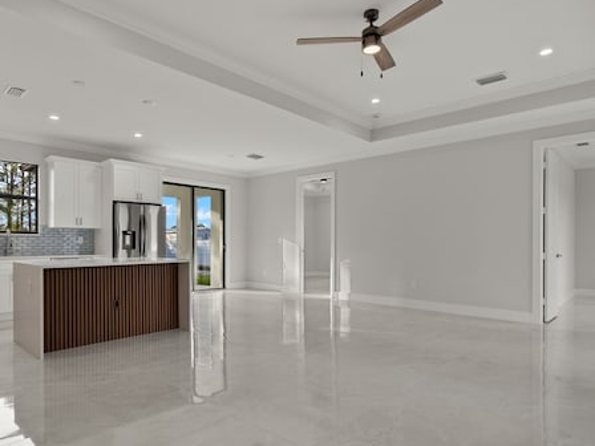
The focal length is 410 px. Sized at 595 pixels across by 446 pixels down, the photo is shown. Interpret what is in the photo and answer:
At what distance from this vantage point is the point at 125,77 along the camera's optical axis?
3.97 metres

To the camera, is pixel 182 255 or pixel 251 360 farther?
pixel 182 255

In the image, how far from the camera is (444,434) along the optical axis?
7.52ft

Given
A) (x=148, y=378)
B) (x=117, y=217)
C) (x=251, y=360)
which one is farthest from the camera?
(x=117, y=217)

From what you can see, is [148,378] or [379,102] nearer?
[148,378]

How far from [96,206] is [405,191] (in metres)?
5.11

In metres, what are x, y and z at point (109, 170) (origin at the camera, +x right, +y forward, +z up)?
(-3.06, 6.47, 0.85)

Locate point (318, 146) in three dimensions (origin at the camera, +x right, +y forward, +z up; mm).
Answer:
(321, 6912, 1255)

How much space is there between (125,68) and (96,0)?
0.67 m

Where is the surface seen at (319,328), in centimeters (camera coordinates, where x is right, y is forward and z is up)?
(26, 501, -130)

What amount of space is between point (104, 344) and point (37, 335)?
669 millimetres

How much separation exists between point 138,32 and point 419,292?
5.36 metres

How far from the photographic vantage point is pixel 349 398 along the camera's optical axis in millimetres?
2760

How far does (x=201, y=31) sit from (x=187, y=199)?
5.47 meters

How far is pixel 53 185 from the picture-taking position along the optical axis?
5.98 m

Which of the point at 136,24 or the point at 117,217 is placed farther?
the point at 117,217

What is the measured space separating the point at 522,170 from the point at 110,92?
209 inches

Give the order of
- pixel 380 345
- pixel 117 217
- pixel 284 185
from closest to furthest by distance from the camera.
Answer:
1. pixel 380 345
2. pixel 117 217
3. pixel 284 185

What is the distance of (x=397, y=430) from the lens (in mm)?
2315

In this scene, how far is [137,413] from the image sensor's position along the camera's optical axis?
240 cm

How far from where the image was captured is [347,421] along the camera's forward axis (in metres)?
2.41

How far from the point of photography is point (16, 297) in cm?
405

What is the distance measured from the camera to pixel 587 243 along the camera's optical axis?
8980 millimetres
